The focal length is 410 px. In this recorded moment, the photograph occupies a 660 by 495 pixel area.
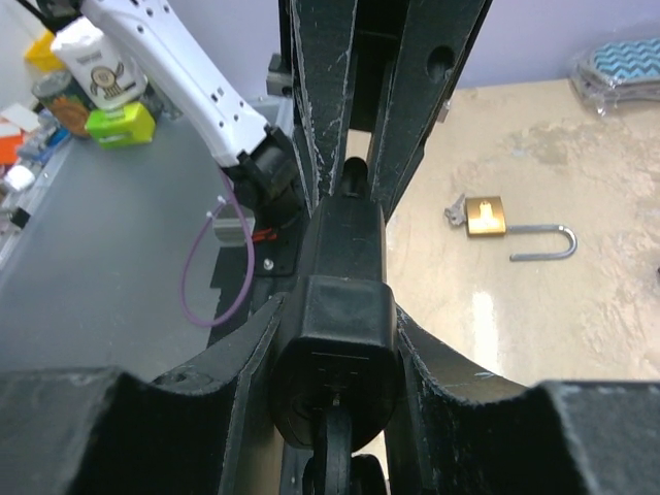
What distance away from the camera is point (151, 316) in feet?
1.78

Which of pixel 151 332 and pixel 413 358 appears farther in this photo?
pixel 151 332

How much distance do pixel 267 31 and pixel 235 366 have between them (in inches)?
27.38

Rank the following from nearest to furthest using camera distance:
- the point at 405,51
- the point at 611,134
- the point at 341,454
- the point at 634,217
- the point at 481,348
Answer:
1. the point at 341,454
2. the point at 405,51
3. the point at 481,348
4. the point at 634,217
5. the point at 611,134

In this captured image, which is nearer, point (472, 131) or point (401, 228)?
point (401, 228)

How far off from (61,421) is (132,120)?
31.22 inches

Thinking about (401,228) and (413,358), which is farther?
(401,228)

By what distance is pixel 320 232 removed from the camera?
4.62 inches

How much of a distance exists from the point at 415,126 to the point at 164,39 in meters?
0.36

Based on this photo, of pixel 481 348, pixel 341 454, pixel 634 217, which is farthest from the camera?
pixel 634 217

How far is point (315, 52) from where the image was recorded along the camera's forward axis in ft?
0.39

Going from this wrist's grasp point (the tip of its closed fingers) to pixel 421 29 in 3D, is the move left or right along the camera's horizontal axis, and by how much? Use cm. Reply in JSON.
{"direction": "right", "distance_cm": 2.5}

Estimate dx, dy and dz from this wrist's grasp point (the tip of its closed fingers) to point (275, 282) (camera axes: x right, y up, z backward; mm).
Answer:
(-80, -19, -384)

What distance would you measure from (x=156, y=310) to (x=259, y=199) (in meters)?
0.21

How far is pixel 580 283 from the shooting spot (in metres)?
0.46

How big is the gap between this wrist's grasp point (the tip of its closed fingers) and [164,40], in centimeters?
36.2

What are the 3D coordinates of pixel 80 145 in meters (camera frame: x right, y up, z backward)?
(-0.504, 0.211, -0.786)

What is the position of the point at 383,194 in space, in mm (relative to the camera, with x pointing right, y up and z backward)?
(15, 19, -132)

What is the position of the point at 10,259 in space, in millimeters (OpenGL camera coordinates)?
(-538, -9, -658)

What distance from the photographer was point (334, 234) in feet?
0.38

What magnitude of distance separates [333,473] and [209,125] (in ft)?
1.36

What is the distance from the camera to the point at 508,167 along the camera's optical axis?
0.57 meters

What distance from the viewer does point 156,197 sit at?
2.178 feet

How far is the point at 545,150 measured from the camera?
1.877 ft

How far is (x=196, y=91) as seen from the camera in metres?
0.41

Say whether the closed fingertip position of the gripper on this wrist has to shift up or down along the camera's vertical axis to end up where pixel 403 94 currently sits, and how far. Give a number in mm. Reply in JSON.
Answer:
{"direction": "up", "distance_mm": 66}

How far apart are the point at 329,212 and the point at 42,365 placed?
592mm
